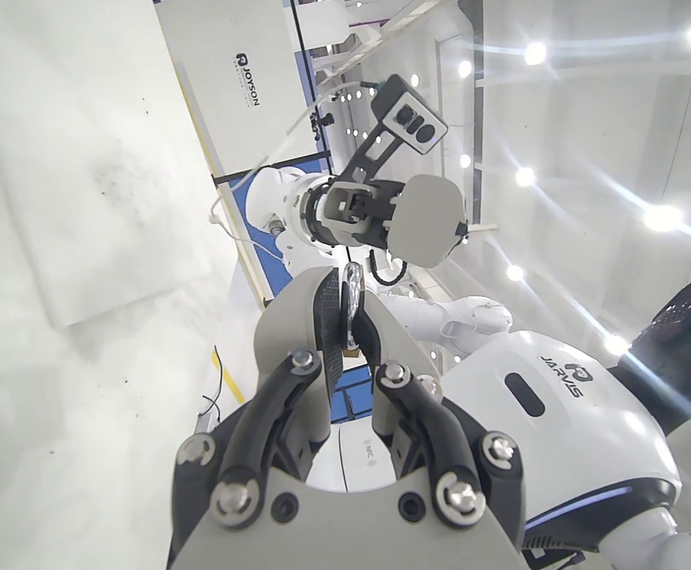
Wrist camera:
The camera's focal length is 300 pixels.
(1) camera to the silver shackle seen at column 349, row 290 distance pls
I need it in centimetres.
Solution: Roughly 11.7 cm.
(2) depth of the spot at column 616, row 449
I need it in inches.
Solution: The spot at column 616, row 449 sits about 12.3 in away.
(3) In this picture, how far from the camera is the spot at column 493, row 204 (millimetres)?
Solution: Estimated at 4675 mm.
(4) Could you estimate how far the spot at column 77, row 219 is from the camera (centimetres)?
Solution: The spot at column 77, row 219 sits about 22.5 cm away.
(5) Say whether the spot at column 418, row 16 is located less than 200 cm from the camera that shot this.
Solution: no
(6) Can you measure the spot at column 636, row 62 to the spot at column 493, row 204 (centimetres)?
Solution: It's about 235.0 cm.
